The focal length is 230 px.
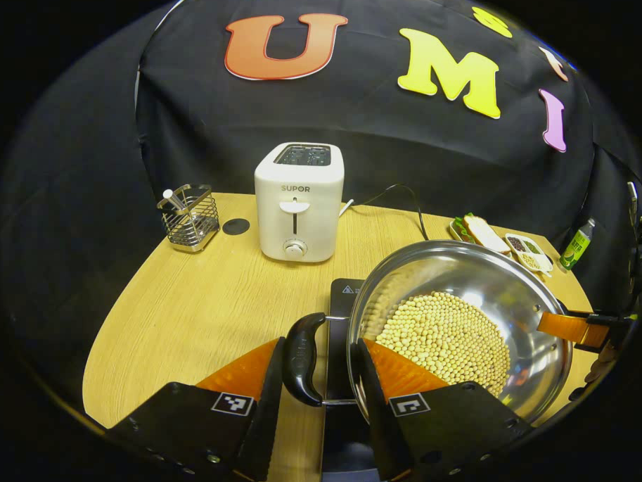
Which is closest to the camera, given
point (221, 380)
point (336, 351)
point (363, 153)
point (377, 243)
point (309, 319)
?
point (221, 380)

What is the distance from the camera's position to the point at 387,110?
43.7 centimetres

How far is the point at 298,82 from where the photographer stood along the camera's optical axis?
0.399 m

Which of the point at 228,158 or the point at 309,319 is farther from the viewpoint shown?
the point at 228,158

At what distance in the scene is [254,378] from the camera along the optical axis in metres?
0.091

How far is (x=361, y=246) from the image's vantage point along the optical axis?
15.35 inches

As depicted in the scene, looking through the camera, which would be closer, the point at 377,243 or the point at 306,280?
the point at 306,280

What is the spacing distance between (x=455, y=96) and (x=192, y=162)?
0.740m

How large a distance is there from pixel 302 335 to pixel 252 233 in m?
0.297

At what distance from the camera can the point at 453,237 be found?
0.443 metres

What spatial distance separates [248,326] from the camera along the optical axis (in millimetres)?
246

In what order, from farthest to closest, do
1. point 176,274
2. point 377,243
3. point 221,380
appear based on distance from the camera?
point 377,243 > point 176,274 > point 221,380

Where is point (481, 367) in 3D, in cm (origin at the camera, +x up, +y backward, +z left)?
(-14.2, -14.5, -15.8)

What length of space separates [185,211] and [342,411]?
345mm

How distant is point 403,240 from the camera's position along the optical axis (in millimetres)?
414

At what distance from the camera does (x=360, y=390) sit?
98 millimetres

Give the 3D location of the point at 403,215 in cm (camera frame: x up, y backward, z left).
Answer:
(6.8, -50.0, -19.3)

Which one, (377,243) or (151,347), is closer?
(151,347)

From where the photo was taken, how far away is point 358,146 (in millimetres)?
491

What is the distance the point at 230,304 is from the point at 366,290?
0.193 m

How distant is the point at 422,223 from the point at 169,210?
485mm

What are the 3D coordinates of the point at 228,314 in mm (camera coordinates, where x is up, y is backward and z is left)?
(-106, -256, 120)

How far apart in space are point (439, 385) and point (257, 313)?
0.234 m
